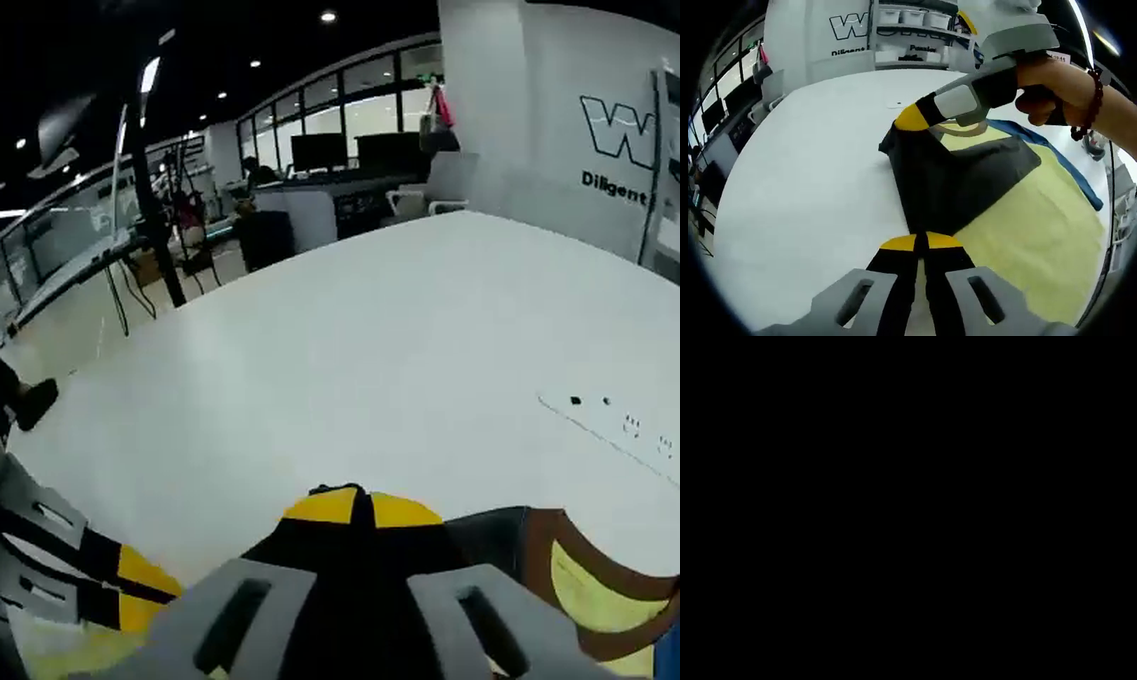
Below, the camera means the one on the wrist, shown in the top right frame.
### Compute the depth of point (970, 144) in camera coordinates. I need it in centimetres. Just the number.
22.3

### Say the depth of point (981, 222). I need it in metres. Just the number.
0.131

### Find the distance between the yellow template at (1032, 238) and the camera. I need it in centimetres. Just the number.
11.4

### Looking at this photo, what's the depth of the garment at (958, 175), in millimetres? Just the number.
169

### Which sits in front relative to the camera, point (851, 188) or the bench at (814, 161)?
point (851, 188)

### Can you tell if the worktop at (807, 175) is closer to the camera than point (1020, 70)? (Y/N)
N

